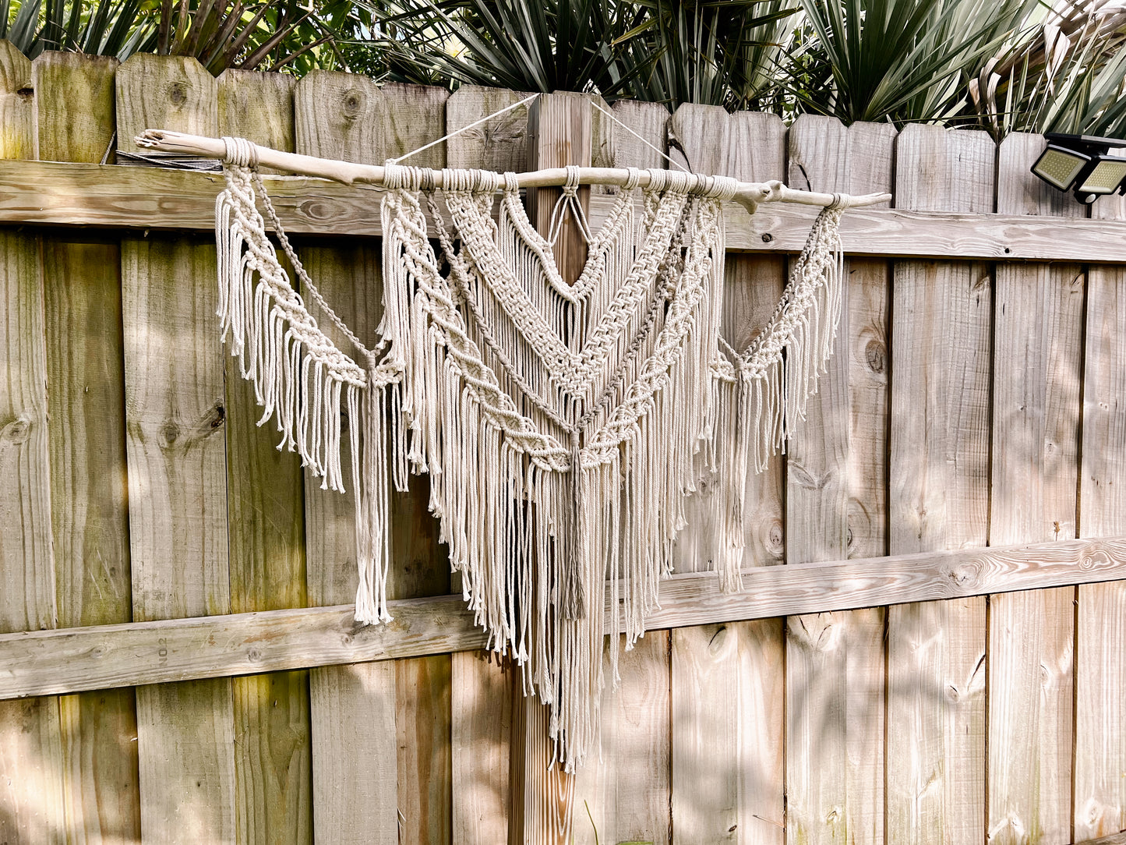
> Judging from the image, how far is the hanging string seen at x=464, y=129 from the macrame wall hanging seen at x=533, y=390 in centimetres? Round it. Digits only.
36
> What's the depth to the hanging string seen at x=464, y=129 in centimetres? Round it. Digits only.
148
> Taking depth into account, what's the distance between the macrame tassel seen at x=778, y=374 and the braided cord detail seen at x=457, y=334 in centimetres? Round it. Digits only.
51
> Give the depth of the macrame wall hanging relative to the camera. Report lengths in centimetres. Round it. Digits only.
150
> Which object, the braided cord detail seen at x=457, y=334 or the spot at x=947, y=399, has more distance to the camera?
spot at x=947, y=399
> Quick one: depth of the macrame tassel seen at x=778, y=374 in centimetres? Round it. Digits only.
165
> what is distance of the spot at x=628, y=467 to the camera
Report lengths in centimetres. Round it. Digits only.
154
